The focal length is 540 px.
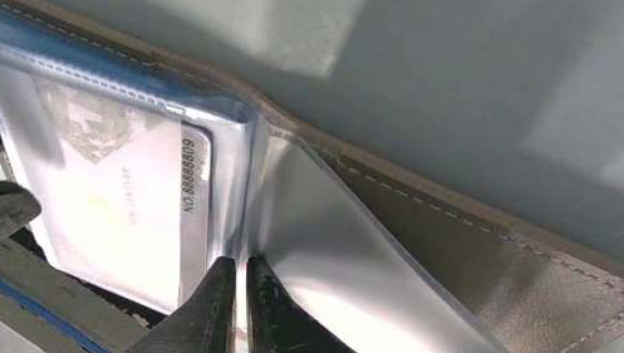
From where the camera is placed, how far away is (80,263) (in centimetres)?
16.2

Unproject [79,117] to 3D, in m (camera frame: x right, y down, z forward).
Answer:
(-0.052, -0.013, 0.117)

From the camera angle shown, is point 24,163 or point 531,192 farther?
point 24,163

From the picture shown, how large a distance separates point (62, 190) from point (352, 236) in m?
0.08

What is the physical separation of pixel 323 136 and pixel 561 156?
0.04 m

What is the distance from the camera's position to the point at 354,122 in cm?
10.4

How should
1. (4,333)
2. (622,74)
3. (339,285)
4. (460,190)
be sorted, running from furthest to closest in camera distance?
1. (4,333)
2. (339,285)
3. (460,190)
4. (622,74)

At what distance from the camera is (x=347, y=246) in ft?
0.39

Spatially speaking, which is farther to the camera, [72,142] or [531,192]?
[72,142]

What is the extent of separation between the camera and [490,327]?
11.8cm

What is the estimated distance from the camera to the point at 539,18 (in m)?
0.08

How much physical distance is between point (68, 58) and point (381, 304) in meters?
0.09

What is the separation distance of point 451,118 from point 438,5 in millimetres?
20

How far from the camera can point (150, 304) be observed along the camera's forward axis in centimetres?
16.8

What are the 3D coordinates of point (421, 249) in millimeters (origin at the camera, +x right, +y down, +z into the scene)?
(22, 15, 112)

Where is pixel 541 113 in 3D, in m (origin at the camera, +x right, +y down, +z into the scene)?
(0.035, -0.009, 0.089)

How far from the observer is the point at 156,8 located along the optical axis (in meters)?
0.10

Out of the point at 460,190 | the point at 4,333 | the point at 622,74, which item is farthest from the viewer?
the point at 4,333

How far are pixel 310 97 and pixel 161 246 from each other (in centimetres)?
6.5

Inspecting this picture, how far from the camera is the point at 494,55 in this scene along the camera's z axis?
0.09 m

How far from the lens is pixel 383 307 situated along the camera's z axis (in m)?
0.12
